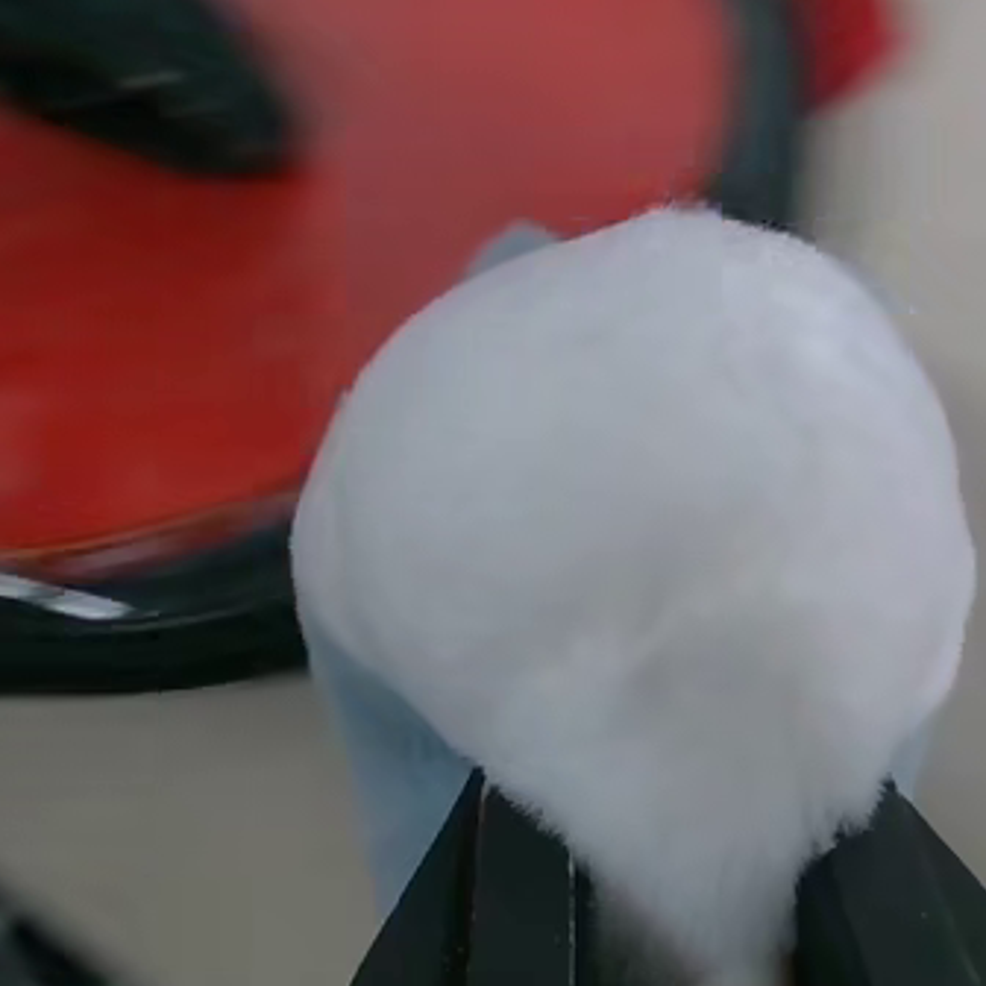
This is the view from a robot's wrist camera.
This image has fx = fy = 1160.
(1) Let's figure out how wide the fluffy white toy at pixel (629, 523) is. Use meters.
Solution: 0.04m
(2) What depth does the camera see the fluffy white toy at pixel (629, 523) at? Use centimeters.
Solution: 7cm
